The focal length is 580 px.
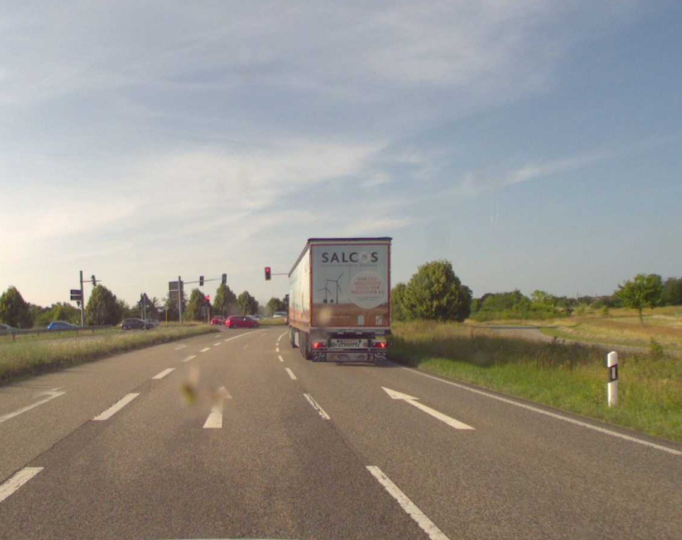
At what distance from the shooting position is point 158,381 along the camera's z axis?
1349 cm

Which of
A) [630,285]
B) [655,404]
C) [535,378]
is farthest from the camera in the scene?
[630,285]

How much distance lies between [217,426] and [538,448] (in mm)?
4027

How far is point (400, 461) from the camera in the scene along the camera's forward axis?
20.6 ft

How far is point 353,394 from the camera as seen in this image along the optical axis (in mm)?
11914

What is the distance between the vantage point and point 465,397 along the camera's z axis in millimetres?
11915

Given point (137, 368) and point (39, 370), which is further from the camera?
point (137, 368)

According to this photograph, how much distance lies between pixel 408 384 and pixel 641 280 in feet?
134

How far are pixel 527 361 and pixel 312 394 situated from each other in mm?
10680

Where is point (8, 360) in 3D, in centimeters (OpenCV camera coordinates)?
(-885, 235, 1388)

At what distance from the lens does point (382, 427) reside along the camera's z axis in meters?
8.34

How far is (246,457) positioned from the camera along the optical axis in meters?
6.28

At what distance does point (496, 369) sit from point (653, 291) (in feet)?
120

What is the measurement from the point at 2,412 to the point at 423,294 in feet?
187

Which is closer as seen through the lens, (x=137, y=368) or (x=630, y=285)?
(x=137, y=368)

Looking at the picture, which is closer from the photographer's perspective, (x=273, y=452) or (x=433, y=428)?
(x=273, y=452)

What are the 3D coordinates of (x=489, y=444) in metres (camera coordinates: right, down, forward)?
(1.71, 2.09, 7.48)

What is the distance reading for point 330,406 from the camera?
9.99m

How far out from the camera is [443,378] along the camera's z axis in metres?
15.5

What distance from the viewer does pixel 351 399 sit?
11210 millimetres

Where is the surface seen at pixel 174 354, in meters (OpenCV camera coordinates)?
(-7.07, 3.50, 23.52)

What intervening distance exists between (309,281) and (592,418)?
9.92 m

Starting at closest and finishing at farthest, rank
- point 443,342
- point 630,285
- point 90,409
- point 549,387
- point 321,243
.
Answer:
1. point 90,409
2. point 549,387
3. point 321,243
4. point 443,342
5. point 630,285
